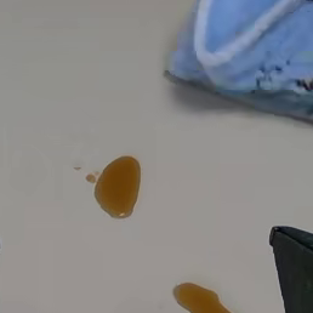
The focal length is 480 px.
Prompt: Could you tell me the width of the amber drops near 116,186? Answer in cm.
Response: 3.0 cm

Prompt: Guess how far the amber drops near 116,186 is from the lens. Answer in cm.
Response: 33.3 cm

